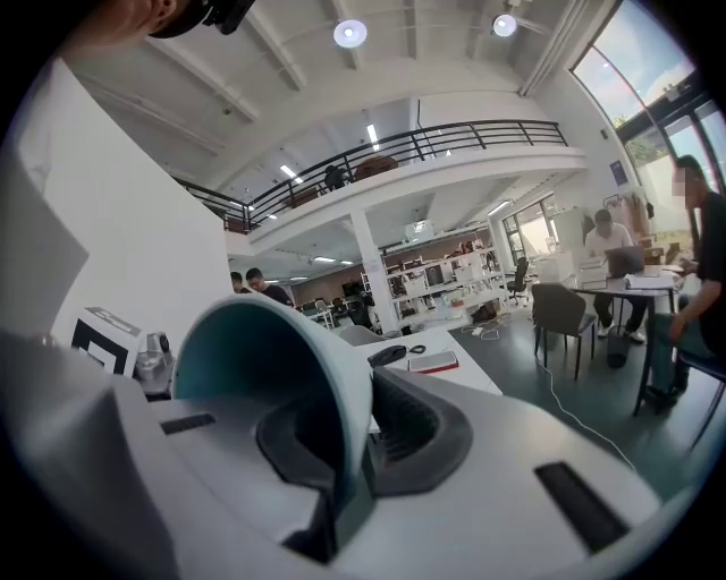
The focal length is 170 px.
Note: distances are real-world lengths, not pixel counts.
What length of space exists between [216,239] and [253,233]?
7.714ft

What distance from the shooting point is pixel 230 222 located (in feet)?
10.450

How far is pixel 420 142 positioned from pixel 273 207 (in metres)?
3.460

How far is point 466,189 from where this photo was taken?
3.116m

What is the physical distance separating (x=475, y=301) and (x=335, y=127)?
5919 mm

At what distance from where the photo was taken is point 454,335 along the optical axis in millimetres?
2360

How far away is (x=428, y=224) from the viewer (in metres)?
2.577

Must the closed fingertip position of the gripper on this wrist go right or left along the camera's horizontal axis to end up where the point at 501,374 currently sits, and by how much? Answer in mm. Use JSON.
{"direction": "right", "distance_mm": 1246}

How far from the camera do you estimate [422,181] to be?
243.2 centimetres

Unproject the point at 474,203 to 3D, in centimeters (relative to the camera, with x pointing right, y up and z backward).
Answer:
(289.2, 221.6, -395.1)

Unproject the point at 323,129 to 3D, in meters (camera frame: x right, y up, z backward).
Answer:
(-1.336, 4.699, -4.032)

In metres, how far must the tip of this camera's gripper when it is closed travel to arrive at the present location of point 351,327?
1.404

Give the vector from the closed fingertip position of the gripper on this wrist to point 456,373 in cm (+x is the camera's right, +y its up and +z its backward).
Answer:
(32.5, -26.6, -42.9)

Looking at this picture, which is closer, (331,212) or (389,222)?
(331,212)

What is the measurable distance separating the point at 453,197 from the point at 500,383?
12.235ft

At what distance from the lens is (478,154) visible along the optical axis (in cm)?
211.5

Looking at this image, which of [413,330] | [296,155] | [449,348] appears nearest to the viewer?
[449,348]

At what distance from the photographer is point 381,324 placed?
9.018ft

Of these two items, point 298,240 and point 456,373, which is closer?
point 456,373

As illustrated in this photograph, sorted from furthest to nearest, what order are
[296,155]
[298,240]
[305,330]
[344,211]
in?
[296,155] → [298,240] → [344,211] → [305,330]

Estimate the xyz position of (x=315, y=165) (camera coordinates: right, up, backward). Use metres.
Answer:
(-1.040, 2.378, -2.937)

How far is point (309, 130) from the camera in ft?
9.769

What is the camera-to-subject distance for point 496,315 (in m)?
2.461

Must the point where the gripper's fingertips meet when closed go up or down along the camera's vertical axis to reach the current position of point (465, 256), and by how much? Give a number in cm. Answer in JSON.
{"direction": "up", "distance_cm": 49.8}

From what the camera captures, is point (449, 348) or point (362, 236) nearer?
point (449, 348)

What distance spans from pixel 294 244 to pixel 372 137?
4.217 m

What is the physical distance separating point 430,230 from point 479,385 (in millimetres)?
2540
